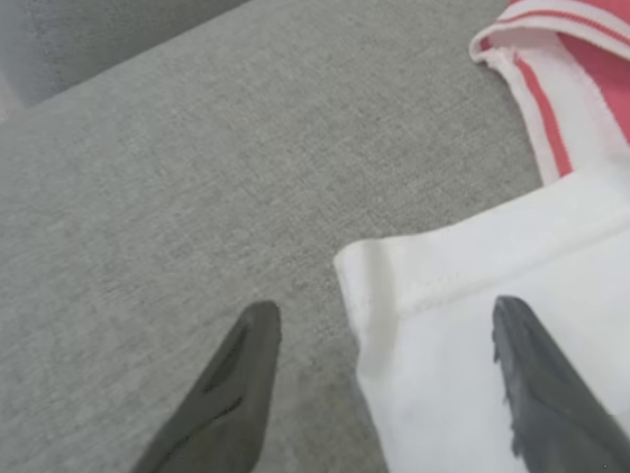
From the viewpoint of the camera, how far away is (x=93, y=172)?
16.7cm

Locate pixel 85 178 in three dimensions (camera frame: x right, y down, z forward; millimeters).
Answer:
(-65, -16, 166)

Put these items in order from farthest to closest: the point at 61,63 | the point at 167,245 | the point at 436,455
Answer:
1. the point at 61,63
2. the point at 167,245
3. the point at 436,455

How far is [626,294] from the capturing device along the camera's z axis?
0.100 m

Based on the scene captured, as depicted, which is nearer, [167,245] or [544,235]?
[544,235]

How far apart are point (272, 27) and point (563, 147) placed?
0.111 metres

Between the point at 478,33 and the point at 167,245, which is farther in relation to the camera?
the point at 478,33

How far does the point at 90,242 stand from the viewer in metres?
0.149

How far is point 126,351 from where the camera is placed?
4.95 inches

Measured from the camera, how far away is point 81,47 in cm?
35.9

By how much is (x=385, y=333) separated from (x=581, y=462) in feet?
0.162

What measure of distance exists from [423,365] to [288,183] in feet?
0.202

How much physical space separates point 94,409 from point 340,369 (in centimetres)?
5.3

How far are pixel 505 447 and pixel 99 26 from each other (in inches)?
13.71

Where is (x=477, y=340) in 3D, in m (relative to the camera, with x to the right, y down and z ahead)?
(0.032, 0.020, 0.104)

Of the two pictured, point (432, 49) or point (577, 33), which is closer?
point (577, 33)

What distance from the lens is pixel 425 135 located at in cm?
14.2

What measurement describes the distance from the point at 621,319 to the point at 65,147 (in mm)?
162

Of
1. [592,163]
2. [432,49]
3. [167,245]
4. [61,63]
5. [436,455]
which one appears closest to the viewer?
[436,455]

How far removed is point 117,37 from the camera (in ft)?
1.171

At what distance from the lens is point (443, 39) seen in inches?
6.48

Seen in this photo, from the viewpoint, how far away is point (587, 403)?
2.86 inches

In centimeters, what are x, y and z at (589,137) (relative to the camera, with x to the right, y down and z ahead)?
(6.6, -2.4, 12.7)
